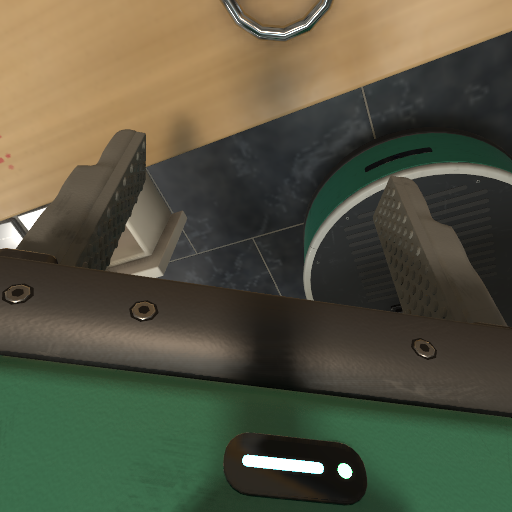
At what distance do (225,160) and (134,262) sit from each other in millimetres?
574

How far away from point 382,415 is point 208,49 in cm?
22.6

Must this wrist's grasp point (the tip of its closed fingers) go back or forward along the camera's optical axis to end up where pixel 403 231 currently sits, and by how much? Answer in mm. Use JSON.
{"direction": "back", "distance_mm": 23}

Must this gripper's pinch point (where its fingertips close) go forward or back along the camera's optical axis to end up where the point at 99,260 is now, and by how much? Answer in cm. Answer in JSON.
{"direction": "back", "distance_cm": 4.9}

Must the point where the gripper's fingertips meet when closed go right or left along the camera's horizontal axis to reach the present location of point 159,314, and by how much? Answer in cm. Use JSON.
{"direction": "left", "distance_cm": 2.1}

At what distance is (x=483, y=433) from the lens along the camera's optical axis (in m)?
0.065

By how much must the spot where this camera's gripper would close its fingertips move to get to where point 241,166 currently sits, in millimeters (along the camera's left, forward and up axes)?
(43, 987, 212)

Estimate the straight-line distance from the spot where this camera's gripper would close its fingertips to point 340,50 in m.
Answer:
0.114

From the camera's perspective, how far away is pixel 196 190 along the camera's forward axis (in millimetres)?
1208

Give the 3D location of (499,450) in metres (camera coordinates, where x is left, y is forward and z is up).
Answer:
(-0.036, 0.063, -0.029)

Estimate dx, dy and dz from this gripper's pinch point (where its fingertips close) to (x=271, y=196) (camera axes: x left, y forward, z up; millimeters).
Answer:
(-40, 1034, 138)

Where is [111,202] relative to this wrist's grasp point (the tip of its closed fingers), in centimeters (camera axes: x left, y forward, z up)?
(4.4, -4.3, -1.5)

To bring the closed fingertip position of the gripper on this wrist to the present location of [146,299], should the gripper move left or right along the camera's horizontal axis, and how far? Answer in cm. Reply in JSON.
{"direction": "left", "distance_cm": 2.3}

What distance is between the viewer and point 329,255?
3.177 ft

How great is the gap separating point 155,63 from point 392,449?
9.53 inches

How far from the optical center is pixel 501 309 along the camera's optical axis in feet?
3.330

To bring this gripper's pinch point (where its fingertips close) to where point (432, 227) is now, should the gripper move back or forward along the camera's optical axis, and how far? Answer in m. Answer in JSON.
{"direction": "back", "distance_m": 0.028}

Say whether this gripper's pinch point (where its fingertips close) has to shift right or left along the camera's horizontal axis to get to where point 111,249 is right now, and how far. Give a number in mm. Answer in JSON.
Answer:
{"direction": "left", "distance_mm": 46}

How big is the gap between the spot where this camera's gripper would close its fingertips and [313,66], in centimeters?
11.0

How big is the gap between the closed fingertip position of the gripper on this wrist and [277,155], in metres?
0.988
